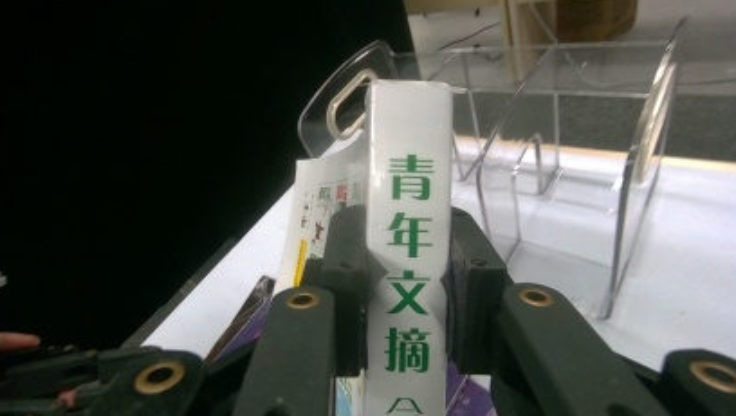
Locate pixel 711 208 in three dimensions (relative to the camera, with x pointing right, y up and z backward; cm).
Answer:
(25.9, 0.0, -29.7)

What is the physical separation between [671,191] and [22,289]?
1.311 m

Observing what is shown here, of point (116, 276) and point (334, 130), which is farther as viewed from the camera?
point (116, 276)

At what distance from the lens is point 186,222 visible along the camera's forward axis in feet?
4.203

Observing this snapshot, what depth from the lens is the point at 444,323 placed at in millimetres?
89

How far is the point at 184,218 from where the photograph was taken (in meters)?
1.274

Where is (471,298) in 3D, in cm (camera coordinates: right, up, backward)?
(2.1, -1.8, -7.9)

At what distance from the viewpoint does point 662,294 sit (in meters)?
0.266

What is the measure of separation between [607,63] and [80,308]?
4.391 ft

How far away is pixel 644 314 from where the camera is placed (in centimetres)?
26.1

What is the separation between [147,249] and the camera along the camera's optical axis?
47.25 inches

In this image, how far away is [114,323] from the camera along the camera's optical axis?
1183 mm

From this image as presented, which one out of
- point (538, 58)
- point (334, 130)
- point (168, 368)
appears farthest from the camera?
point (334, 130)

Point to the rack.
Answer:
(567,128)

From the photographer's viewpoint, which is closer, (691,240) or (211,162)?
(691,240)

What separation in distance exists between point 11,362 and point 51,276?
0.972 meters

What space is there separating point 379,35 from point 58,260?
1191 mm

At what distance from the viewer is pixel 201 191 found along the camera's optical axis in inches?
50.98
